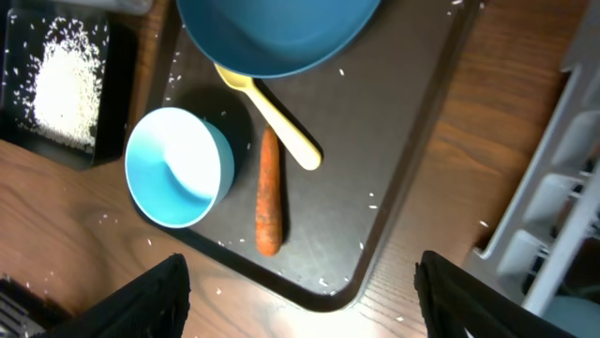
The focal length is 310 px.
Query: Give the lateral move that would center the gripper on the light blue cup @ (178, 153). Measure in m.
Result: left by 0.138
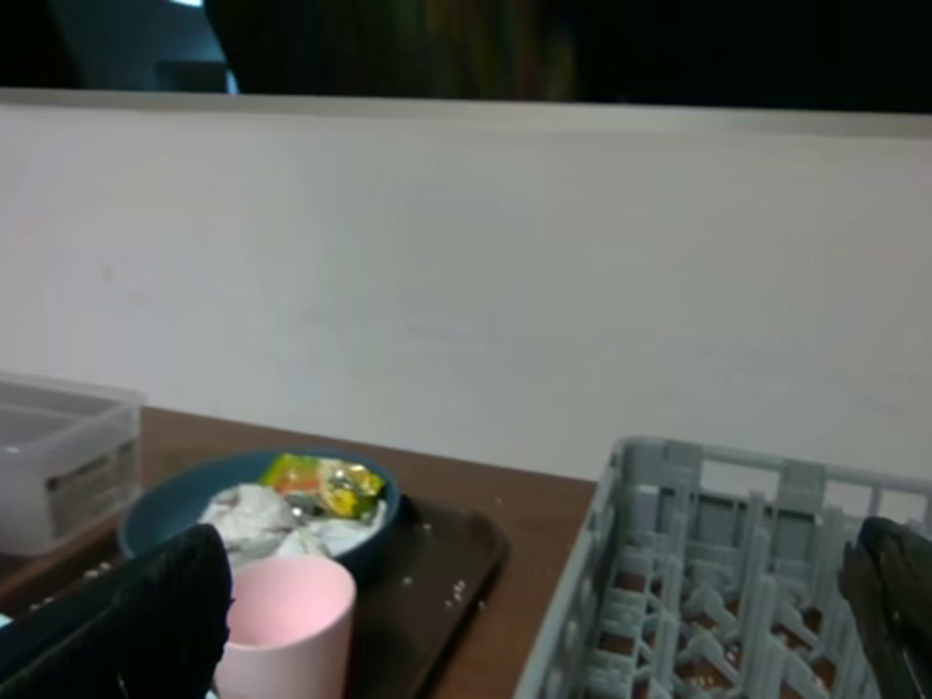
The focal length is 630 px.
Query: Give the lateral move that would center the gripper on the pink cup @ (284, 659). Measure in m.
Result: left by 0.117
